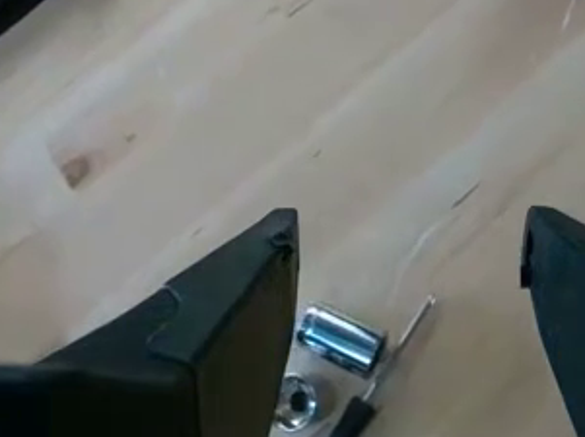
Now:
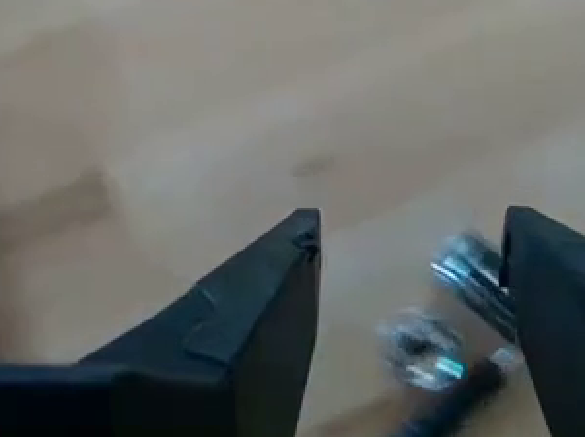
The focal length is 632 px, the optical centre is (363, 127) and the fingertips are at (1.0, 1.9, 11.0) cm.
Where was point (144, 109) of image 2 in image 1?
[86, 281]
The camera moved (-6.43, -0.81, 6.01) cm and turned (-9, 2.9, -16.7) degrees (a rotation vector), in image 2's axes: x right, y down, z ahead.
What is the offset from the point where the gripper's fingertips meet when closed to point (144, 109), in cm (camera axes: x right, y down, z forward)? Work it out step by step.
Same point in image 1: (86, 281)
Lens distortion: small
Without the rotation = (86, 281) rotated by (9, -2.9, 16.7) degrees = (33, 92)
Shift in x = 33 - 144 = -111 px
Pixels from centre = 33 - 363 = -330 px
Depth = (focal length × move right - pixels from centre × move ahead) / shift = (632 × (-6.43) - (-330) × 6.01) / (-111) = (-4063.76 - (-1983.3)) / (-111) = -2080.46 / (-111) = 18.7 cm
Right of the camera = (x - centre x) × depth / focal length = (144 - 363) × 18.7 / 632 = -6.5 cm
Down from the camera = (y - centre y) × depth / focal length = (109 - 127) × 18.7 / 632 = -0.5 cm
From the fingertips = (right, down, depth) - fingertips = (-6.5, -0.5, 18.7) - (1.0, 1.9, 11.0) = (-7.5, -2.4, 7.7) cm
Between the fingers? no
